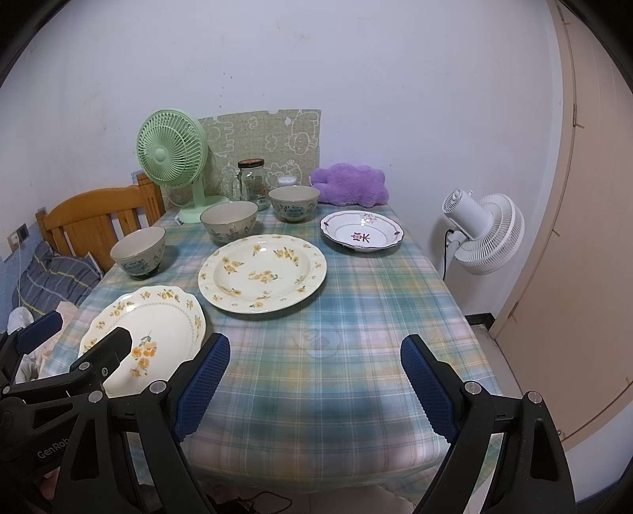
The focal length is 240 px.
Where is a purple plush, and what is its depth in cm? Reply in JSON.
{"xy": [343, 184], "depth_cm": 65.1}
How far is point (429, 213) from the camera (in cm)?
80.0
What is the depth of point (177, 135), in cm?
42.5
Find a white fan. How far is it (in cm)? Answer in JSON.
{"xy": [491, 225], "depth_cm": 58.8}
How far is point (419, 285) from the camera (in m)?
0.39
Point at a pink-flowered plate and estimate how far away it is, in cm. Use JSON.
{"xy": [361, 231], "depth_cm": 53.8}
